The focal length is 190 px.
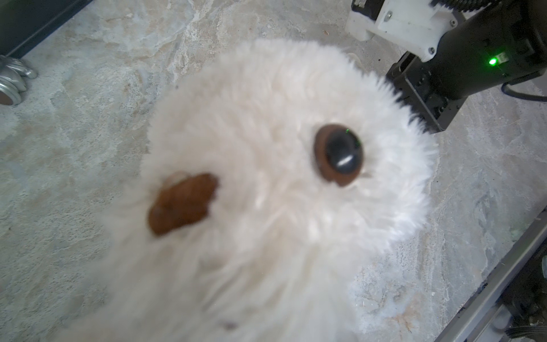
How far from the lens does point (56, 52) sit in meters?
0.23

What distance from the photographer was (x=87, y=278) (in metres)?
0.18

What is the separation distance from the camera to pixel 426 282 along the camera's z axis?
9.53 inches

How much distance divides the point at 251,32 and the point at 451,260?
1.339 feet

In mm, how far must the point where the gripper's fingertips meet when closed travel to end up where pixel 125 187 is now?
195

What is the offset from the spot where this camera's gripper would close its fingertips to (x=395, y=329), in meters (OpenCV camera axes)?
(0.154, 0.110, 0.129)

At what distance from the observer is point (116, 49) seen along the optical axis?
0.800 ft

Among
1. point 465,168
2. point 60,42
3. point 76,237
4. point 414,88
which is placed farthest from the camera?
point 465,168

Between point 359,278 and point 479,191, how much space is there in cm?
24.0

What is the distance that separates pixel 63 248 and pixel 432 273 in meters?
0.42

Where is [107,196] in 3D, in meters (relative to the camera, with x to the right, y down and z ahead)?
(-0.167, 0.014, 0.205)

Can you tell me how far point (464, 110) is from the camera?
319mm

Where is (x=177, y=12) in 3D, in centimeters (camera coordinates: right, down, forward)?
(-12.2, -22.4, 27.1)

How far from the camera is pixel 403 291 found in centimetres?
23.4

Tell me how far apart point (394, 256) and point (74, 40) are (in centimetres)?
47.6

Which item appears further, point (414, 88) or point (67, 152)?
point (67, 152)

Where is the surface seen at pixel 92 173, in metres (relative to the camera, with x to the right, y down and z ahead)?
(-0.186, -0.009, 0.207)

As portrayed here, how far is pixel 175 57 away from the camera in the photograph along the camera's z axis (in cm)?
25.5

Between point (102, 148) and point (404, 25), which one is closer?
point (404, 25)

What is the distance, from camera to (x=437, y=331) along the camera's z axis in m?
0.23

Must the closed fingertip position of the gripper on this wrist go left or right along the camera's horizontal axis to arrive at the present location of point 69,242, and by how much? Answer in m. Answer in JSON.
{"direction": "left", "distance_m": 0.192}

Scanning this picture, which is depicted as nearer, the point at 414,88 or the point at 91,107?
the point at 414,88

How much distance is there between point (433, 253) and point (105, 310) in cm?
38.3

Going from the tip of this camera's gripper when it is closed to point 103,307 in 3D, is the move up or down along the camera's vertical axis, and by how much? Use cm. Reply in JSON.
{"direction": "down", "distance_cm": 6.1}

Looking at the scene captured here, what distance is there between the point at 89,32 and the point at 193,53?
0.13 metres

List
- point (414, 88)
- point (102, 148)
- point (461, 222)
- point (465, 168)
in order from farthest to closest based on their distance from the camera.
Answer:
point (465, 168) > point (461, 222) > point (102, 148) > point (414, 88)

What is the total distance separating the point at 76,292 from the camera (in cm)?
18.2
